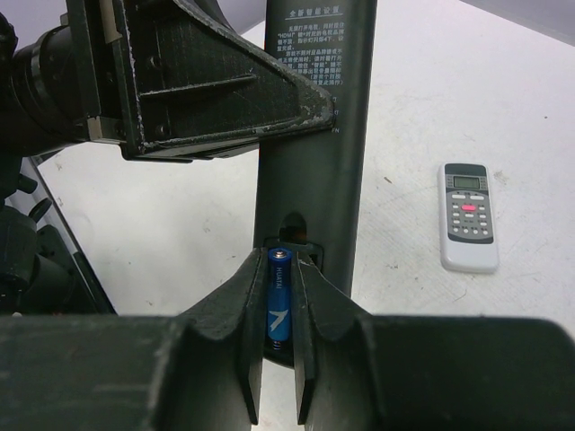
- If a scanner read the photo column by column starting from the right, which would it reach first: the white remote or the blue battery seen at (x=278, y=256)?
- The white remote
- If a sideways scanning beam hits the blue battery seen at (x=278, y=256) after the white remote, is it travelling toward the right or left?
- Left
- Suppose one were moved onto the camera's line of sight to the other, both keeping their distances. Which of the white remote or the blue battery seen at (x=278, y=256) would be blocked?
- The white remote
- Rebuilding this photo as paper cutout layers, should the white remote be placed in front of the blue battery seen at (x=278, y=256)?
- No
